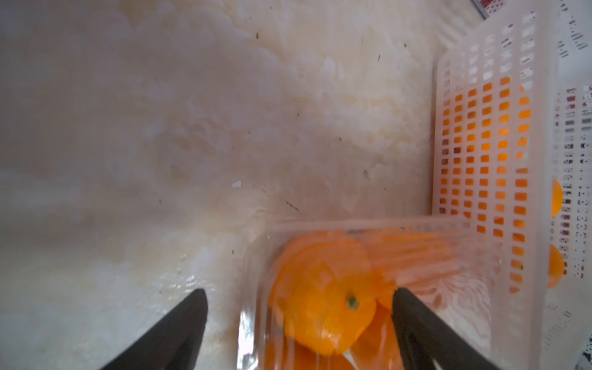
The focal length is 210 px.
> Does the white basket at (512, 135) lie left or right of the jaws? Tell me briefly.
Right, as far as I can tell.
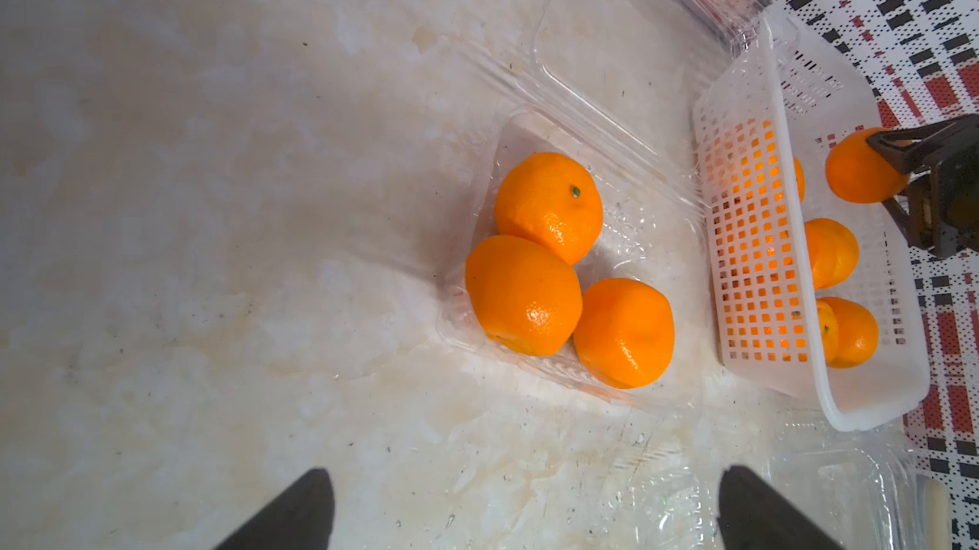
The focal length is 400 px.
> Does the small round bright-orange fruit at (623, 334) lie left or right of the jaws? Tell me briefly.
Right, as far as I can tell.
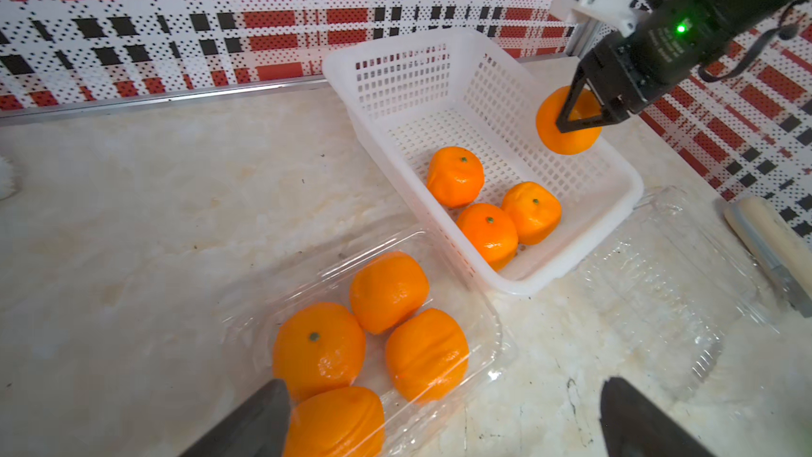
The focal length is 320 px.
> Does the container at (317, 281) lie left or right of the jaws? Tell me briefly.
Left, as far as I can tell.
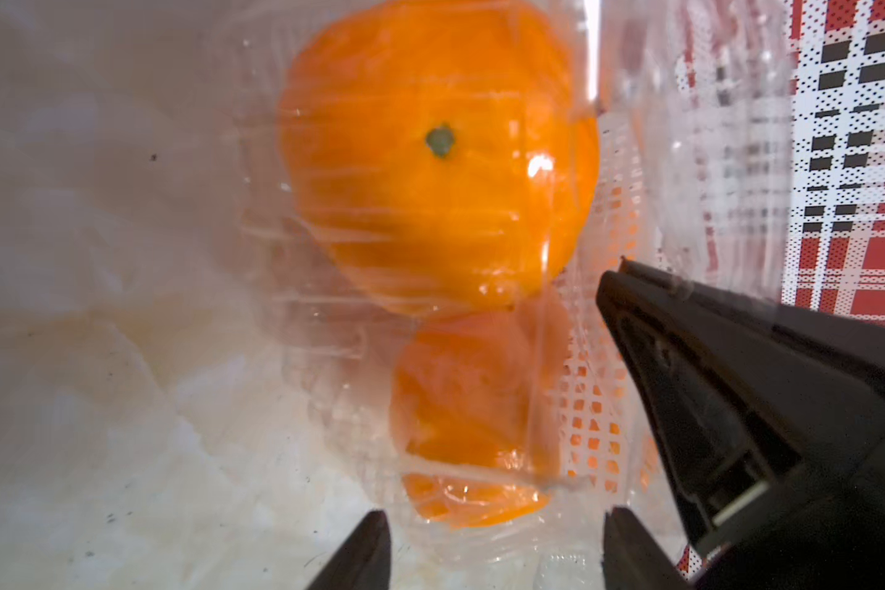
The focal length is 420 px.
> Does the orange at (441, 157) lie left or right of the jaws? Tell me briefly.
Left, as far as I can tell.
